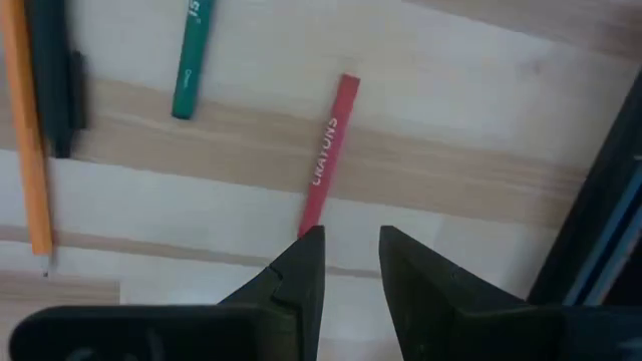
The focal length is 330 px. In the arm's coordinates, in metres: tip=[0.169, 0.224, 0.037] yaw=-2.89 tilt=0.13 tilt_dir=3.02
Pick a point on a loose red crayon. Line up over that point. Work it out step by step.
Loose red crayon: at (326, 150)
Spot straight below the gripper: (332, 181)
Error right in the picture ≈ -0.002 m
Error up in the picture ≈ 0.015 m
Picture right, in the arm's axes = (cos(yaw), sin(yaw)) = (cos(-2.89), sin(-2.89)) = (-0.969, -0.249)
Picture up, in the arm's axes = (-sin(yaw), cos(yaw)) = (0.249, -0.969)
Move = error right * picture right + error up * picture up = -0.002 * (-0.969, -0.249) + 0.015 * (0.249, -0.969) = (0.006, -0.014) m
Goal = tip + move = (0.169, 0.224) + (0.006, -0.014) = (0.175, 0.210) m
Length of the move = sqrt(0.006^2 + (-0.014)^2) = 0.015 m
Lined up to begin with (within 0.02 m)? 0.015 < 0.02, so yes
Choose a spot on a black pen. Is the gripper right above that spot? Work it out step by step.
Black pen: at (55, 81)
Spot straight below the gripper: (332, 181)
Error right in the picture ≈ -0.106 m
Error up in the picture ≈ 0.047 m
Picture right, in the arm's axes = (cos(yaw), sin(yaw)) = (cos(-2.89), sin(-2.89)) = (-0.969, -0.249)
Picture up, in the arm's axes = (-sin(yaw), cos(yaw)) = (0.249, -0.969)
Move = error right * picture right + error up * picture up = -0.106 * (-0.969, -0.249) + 0.047 * (0.249, -0.969) = (0.114, -0.019) m
Goal = tip + move = (0.169, 0.224) + (0.114, -0.019) = (0.283, 0.205) m
Length of the move = sqrt(0.114^2 + (-0.019)^2) = 0.116 m
Lined up (within 0.02 m)? 0.116 >= 0.02, so no
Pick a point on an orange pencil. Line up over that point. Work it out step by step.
Orange pencil: at (24, 130)
Spot straight below the gripper: (332, 181)
Error right in the picture ≈ -0.123 m
Error up in the picture ≈ 0.028 m
Picture right, in the arm's axes = (cos(yaw), sin(yaw)) = (cos(-2.89), sin(-2.89)) = (-0.969, -0.249)
Picture up, in the arm's axes = (-sin(yaw), cos(yaw)) = (0.249, -0.969)
Move = error right * picture right + error up * picture up = -0.123 * (-0.969, -0.249) + 0.028 * (0.249, -0.969) = (0.126, 0.003) m
Goal = tip + move = (0.169, 0.224) + (0.126, 0.003) = (0.295, 0.227) m
Length of the move = sqrt(0.126^2 + 0.003^2) = 0.126 m
Lined up to begin with (within 0.02 m)? 0.126 >= 0.02, so no
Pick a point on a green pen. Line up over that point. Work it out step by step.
Green pen: at (191, 60)
Spot straight below the gripper: (332, 181)
Error right in the picture ≈ -0.055 m
Error up in the picture ≈ 0.053 m
Picture right, in the arm's axes = (cos(yaw), sin(yaw)) = (cos(-2.89), sin(-2.89)) = (-0.969, -0.249)
Picture up, in the arm's axes = (-sin(yaw), cos(yaw)) = (0.249, -0.969)
Move = error right * picture right + error up * picture up = -0.055 * (-0.969, -0.249) + 0.053 * (0.249, -0.969) = (0.066, -0.038) m
Goal = tip + move = (0.169, 0.224) + (0.066, -0.038) = (0.235, 0.186) m
Length of the move = sqrt(0.066^2 + (-0.038)^2) = 0.076 m
Lined up to begin with (within 0.02 m)? 0.076 >= 0.02, so no
